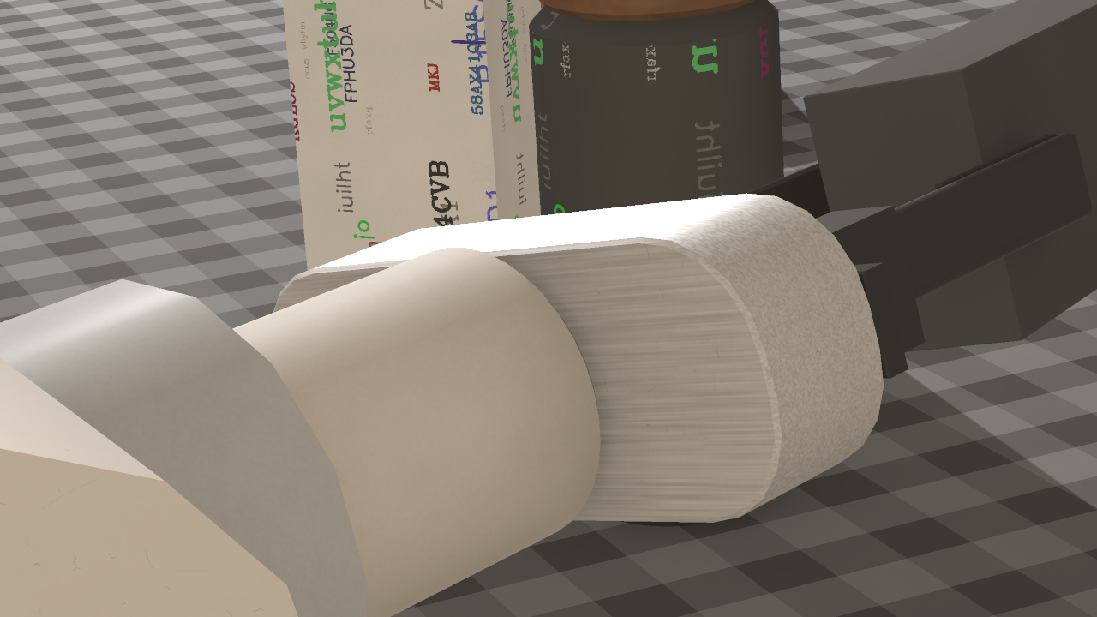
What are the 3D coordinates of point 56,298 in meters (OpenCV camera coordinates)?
(-0.160, -0.003, 0.860)

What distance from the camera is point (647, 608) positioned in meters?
0.61

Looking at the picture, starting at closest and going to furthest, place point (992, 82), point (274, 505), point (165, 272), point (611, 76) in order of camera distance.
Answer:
point (274, 505)
point (992, 82)
point (611, 76)
point (165, 272)

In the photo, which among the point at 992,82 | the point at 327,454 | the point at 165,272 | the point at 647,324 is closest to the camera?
the point at 327,454

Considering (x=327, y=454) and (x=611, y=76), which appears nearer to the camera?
(x=327, y=454)

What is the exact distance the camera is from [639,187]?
0.62 m

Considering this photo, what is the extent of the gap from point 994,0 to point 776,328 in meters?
0.80

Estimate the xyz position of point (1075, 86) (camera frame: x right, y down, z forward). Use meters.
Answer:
(0.114, -0.048, 0.573)

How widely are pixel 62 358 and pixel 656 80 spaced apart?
0.802 ft

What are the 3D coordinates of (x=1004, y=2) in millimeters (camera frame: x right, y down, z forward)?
(207, -139, 1200)

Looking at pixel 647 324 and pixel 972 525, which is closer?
pixel 647 324

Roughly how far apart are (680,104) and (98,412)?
0.25m

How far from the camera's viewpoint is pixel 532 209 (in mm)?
727

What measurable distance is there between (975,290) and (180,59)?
27.59 inches

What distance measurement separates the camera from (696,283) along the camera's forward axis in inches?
17.21

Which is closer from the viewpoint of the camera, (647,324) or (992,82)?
(647,324)

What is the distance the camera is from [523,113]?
71.6 cm

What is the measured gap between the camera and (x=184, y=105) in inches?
43.46

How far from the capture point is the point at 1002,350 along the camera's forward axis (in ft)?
2.49

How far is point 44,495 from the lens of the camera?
33.2cm

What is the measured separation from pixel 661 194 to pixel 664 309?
0.18m

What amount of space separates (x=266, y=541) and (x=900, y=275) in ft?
0.49

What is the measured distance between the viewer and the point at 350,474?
0.42 meters
